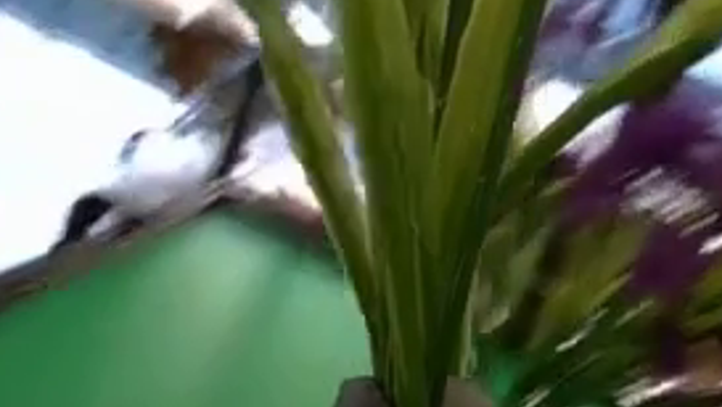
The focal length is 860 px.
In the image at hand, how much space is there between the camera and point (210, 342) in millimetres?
645

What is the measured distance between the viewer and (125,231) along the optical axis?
745 millimetres

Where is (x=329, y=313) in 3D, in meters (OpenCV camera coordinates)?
(-0.030, 0.101, 0.773)

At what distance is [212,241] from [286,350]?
0.538 feet

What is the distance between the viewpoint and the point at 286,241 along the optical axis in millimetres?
872

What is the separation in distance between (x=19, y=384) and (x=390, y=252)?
47.4 cm

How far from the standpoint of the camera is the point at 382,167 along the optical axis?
3.98 inches

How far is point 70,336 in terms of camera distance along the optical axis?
57.8 centimetres

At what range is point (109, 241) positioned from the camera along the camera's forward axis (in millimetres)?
719

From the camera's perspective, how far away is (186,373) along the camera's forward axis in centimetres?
59.7

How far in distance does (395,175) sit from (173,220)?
729 mm

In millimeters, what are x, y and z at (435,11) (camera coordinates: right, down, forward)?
(9, -23, 106)

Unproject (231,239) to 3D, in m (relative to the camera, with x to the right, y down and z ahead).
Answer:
(-0.127, 0.036, 0.824)

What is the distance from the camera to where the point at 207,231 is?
0.813m

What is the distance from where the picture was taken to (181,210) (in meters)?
0.833
